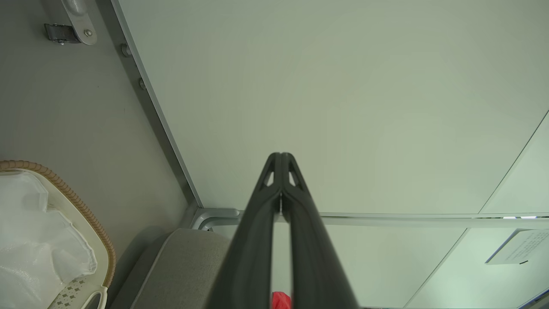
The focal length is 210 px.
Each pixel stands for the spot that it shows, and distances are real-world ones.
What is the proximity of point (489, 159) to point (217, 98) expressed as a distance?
86.9 centimetres

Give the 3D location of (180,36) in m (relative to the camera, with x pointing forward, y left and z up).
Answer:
(0.515, 0.240, 0.280)

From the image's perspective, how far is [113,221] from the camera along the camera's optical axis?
0.547m

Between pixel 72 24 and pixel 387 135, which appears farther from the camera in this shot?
pixel 387 135

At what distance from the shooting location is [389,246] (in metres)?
0.956

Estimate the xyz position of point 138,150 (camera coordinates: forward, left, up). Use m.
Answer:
(0.646, 0.434, -0.011)

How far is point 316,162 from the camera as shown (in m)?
0.710

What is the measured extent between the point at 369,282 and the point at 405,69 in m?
1.195

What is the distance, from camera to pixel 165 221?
0.765 m

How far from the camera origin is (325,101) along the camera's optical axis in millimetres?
584

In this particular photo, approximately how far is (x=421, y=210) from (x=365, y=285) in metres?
0.681

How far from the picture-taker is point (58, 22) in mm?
404

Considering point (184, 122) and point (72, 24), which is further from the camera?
point (184, 122)

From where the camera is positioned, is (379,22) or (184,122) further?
(184,122)

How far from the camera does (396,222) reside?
0.848 metres

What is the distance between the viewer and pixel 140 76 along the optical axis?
0.653 meters

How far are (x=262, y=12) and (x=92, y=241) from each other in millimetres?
588
